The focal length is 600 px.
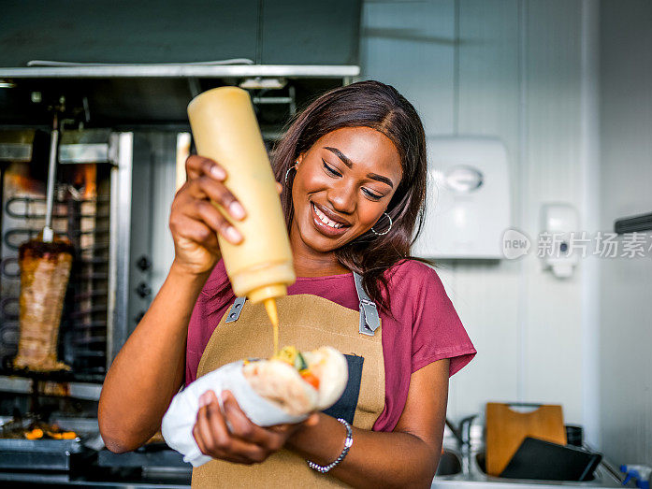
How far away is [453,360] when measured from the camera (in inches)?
49.1

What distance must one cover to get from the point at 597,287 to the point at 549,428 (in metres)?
0.70

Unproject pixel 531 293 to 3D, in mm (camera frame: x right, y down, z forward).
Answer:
(989, 234, 2885)

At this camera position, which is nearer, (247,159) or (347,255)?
(247,159)

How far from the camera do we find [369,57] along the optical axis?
9.76 ft

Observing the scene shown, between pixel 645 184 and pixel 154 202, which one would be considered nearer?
pixel 645 184

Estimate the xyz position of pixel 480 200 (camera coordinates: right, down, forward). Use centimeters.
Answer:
(70, -20, 271)

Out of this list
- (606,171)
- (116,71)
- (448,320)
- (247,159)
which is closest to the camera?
(247,159)

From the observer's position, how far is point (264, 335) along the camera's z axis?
1.27 meters

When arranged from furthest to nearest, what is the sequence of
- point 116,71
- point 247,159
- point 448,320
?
point 116,71
point 448,320
point 247,159

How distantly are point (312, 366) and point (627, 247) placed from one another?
6.71 ft

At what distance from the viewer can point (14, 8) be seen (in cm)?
244

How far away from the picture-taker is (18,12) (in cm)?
243

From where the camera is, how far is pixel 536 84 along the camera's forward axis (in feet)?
9.56

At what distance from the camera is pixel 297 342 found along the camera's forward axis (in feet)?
4.07

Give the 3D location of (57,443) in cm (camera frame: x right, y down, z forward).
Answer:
(-95, 71, 216)

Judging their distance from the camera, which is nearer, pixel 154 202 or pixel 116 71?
pixel 116 71

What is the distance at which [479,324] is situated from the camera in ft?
9.52

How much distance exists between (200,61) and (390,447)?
172 centimetres

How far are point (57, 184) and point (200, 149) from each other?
1.92 m

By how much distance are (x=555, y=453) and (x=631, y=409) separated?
381 millimetres

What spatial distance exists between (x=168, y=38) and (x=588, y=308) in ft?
7.26

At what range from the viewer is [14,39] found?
2380mm
